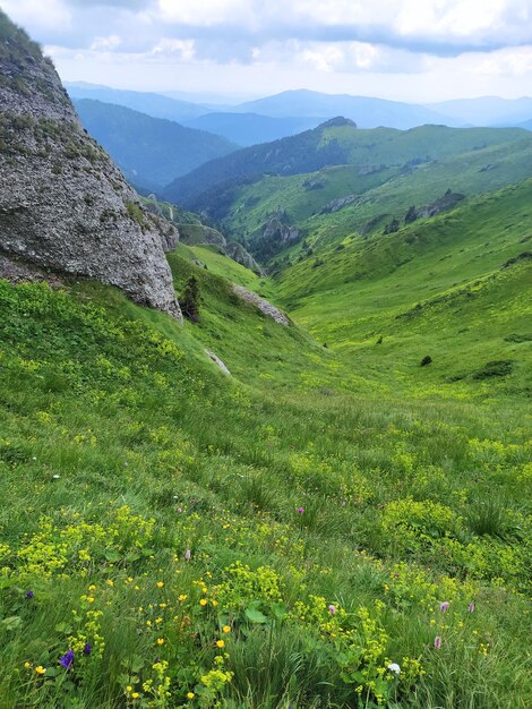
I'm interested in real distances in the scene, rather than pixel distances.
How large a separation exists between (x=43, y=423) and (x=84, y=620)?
7.57 meters

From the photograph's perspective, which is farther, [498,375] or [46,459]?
[498,375]

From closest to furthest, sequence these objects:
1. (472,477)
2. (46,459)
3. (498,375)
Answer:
(46,459)
(472,477)
(498,375)

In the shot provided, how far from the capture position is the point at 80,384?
1502cm

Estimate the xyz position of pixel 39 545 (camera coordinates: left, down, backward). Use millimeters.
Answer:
(2324, 1953, -4406)

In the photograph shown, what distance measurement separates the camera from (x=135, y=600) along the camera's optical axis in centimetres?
404

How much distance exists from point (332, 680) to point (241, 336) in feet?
134

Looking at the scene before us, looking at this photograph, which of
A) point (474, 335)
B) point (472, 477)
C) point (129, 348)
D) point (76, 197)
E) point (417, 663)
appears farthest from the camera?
point (474, 335)

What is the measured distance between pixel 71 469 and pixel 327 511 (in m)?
5.04

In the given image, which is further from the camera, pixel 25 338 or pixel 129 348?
pixel 129 348

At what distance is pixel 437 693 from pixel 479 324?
75966mm

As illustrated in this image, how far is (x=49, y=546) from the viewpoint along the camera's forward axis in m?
4.39

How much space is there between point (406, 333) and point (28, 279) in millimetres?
69381

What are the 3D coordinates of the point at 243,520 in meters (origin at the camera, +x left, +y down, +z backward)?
(0.37, 2.81, -7.30)

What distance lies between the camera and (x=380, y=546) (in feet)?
26.6

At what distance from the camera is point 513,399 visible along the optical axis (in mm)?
35969

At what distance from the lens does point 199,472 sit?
974cm

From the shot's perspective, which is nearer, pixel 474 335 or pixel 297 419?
pixel 297 419

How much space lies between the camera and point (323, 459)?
1293 cm

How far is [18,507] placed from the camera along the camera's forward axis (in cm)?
548

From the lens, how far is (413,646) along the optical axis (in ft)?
13.2

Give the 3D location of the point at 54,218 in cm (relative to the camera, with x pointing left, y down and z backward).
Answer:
(1160, -749, -2364)

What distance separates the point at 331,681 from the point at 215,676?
104 cm
